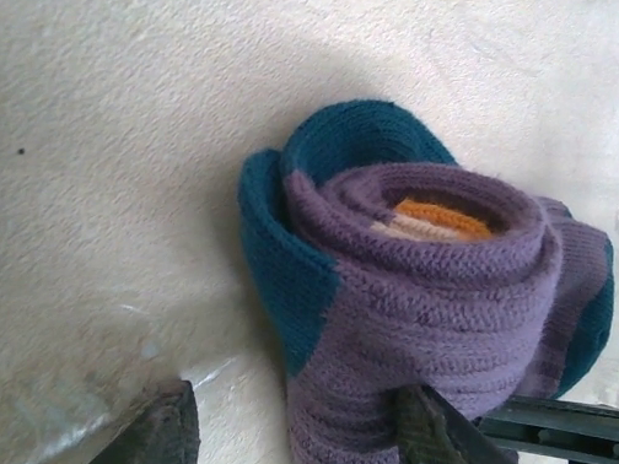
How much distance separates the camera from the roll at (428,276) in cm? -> 7.8 cm
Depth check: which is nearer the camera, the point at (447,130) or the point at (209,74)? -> the point at (209,74)
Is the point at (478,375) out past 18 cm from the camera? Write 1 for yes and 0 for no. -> 0
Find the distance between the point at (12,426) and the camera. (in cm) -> 7.4 cm
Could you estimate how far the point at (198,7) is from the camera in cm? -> 8.3 cm
